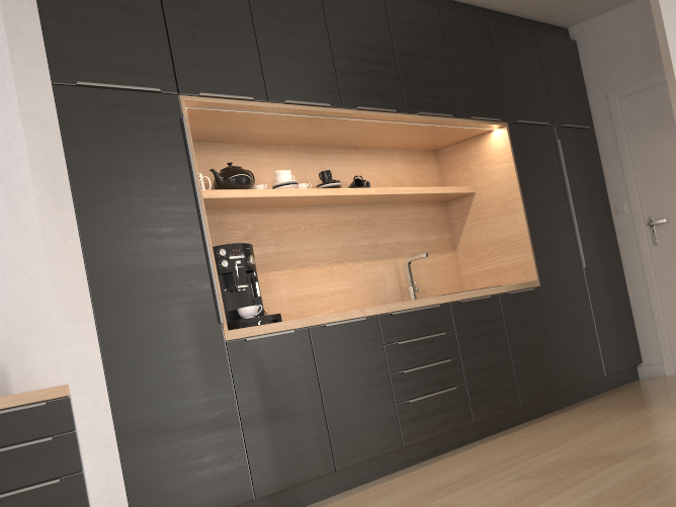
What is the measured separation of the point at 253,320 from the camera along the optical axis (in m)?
4.02

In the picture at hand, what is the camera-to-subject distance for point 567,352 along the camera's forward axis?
584 centimetres

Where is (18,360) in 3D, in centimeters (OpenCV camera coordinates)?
(-126, 42, 356)

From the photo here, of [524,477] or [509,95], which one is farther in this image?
[509,95]

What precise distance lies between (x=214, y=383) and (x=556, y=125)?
11.8 feet

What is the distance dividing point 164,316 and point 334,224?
1.88 meters

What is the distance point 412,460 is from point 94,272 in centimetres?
202

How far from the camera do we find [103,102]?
3.68m

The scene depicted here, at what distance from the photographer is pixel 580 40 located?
6786mm

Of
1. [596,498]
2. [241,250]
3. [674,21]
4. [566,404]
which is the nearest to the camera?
[596,498]

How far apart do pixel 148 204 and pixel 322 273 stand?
1.67m

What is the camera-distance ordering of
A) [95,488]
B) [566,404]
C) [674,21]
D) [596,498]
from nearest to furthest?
[596,498], [95,488], [674,21], [566,404]

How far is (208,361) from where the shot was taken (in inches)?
149

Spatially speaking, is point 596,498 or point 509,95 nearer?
point 596,498

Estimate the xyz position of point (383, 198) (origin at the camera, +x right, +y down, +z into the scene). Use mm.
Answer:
(277, -334, 5522)

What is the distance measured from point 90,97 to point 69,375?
1.12 metres

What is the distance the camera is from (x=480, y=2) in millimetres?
5915

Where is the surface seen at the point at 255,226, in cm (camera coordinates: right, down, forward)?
(-45, -15, 492)

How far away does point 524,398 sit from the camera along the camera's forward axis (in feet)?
17.7

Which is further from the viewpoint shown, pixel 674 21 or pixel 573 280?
pixel 573 280

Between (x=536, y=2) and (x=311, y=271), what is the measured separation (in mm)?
2539

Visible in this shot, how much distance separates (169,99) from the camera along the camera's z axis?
392 cm

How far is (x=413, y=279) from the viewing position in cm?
580
